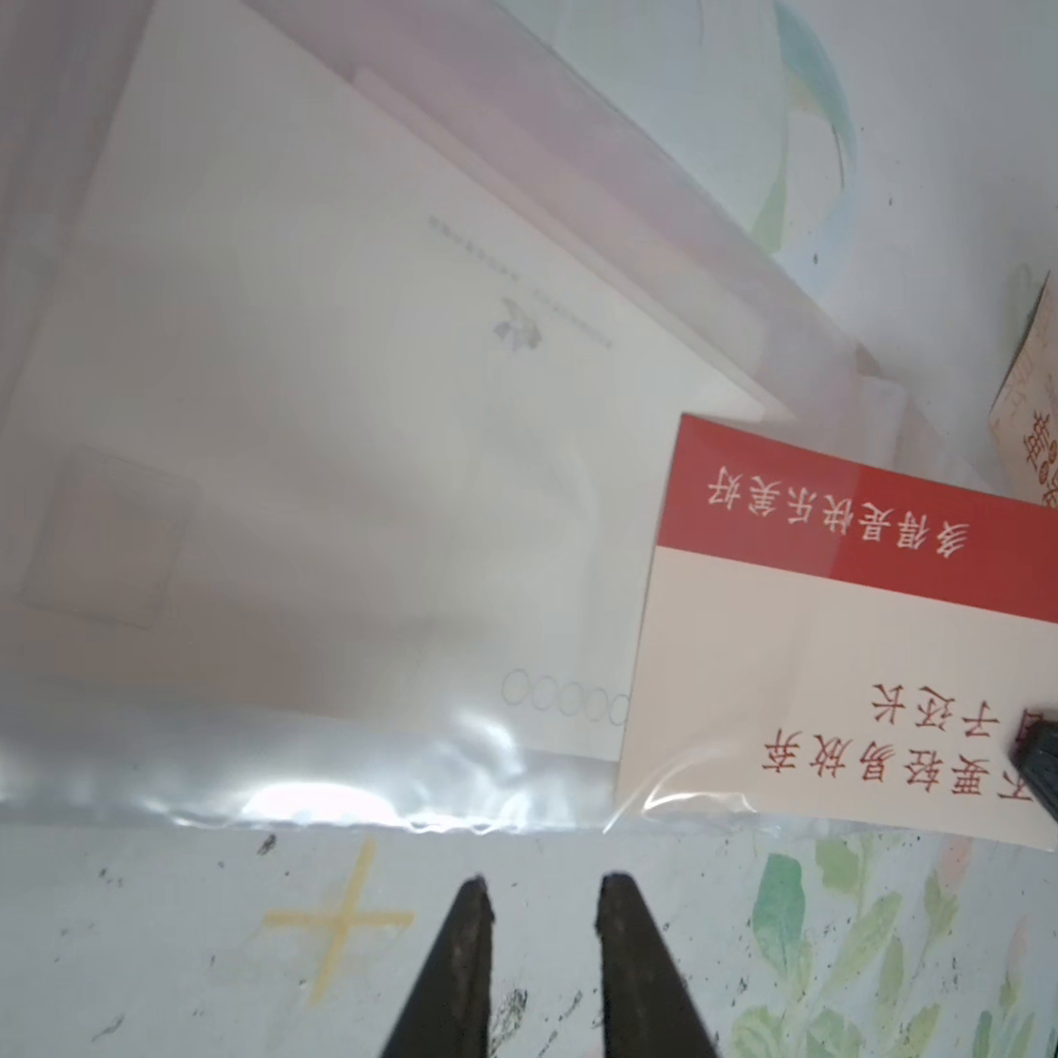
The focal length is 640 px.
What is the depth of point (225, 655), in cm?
11.0
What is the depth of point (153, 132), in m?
0.095
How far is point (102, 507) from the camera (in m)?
0.097
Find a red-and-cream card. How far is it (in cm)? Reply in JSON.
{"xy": [870, 610], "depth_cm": 18.2}
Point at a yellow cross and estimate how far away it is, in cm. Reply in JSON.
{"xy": [348, 917], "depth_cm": 13.5}
